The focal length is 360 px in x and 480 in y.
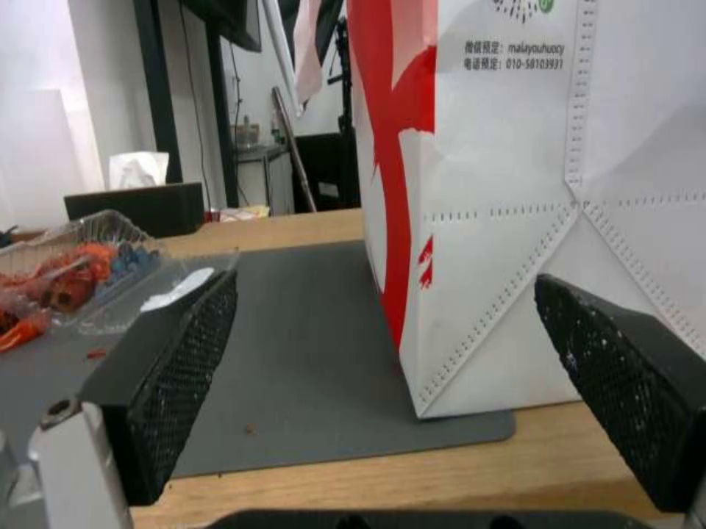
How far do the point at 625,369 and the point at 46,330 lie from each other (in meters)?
0.504

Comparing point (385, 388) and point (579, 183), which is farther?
point (385, 388)

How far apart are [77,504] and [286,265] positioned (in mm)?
476

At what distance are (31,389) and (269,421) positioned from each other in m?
0.224

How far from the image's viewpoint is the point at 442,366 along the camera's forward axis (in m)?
0.224

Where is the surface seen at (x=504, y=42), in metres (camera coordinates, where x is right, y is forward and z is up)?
(0.079, 0.187, 0.088)

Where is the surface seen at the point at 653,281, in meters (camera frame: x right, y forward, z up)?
(0.183, 0.218, -0.008)

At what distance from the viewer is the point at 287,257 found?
566 mm

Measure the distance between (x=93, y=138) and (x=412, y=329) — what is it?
0.854 meters

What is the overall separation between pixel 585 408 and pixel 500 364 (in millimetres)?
63

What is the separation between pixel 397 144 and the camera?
226 mm

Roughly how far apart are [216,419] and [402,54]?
0.224 m

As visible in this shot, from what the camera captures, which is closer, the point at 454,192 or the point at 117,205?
the point at 454,192

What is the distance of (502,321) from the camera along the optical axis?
0.219 metres

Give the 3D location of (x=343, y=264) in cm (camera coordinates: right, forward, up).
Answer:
(-1.6, 51.7, 0.0)

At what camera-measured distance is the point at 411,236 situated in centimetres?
21.6

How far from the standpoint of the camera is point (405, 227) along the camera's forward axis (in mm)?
227

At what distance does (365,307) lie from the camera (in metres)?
0.390

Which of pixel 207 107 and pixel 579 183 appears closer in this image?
pixel 579 183

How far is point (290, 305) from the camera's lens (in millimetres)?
414

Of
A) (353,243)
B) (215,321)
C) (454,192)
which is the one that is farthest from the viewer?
(353,243)

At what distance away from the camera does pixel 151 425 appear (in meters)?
0.076

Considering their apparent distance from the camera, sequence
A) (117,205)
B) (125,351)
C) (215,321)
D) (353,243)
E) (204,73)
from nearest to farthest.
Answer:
(125,351)
(215,321)
(353,243)
(117,205)
(204,73)
